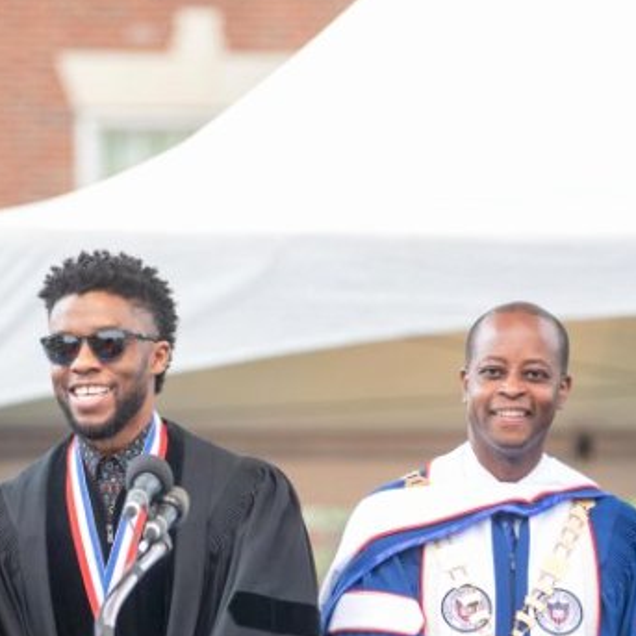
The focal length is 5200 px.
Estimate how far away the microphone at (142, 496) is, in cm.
812.7
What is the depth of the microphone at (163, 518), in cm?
799.6
